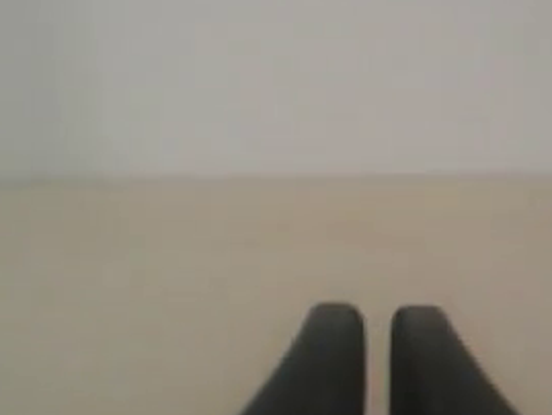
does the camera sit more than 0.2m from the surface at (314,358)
no
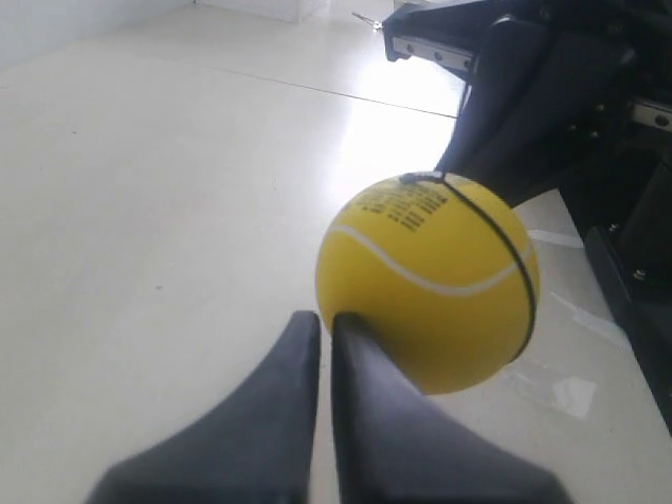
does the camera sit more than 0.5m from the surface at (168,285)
no
